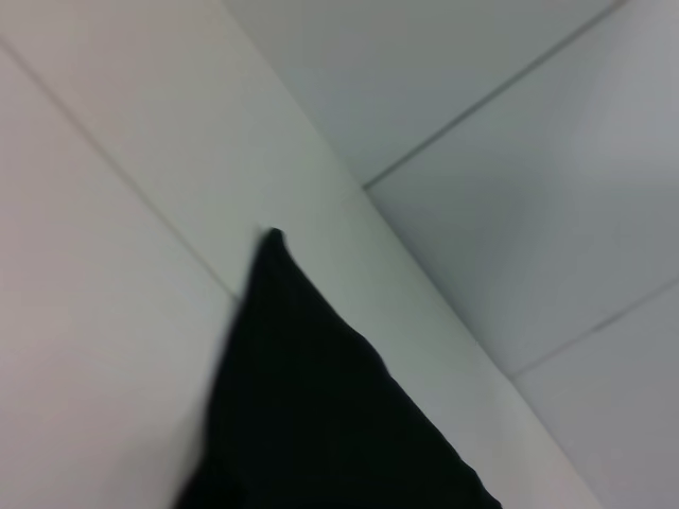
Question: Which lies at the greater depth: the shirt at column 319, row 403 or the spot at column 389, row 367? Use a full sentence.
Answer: Of the pair the shirt at column 319, row 403 and the spot at column 389, row 367, the one farther out is the spot at column 389, row 367.

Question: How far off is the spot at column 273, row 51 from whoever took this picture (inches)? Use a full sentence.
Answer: The estimated depth of the spot at column 273, row 51 from the camera is 33.0 in.

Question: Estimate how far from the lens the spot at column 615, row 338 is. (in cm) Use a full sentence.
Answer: From where the picture was taken, the spot at column 615, row 338 is about 96.4 cm away.

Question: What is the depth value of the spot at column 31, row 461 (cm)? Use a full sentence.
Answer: Seen from the camera, the spot at column 31, row 461 lies at a depth of 17.0 cm.

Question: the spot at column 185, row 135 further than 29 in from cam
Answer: No.

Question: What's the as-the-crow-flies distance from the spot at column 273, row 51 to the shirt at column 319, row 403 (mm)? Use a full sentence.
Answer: A string stretched from the spot at column 273, row 51 to the shirt at column 319, row 403 would measure 609 mm.

